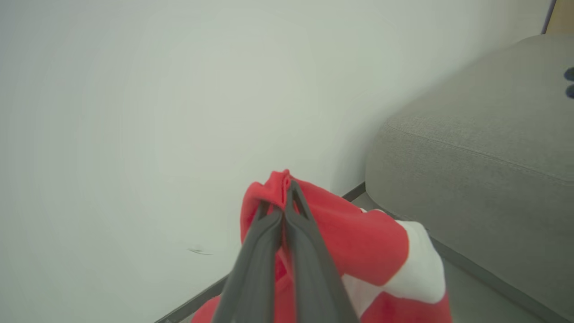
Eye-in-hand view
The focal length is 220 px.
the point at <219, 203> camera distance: 46.0 centimetres
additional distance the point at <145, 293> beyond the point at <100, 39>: 17.3 centimetres
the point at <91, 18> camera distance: 25.3 centimetres
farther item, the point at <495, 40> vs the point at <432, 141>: the point at <495, 40>
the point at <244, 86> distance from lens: 39.6 centimetres
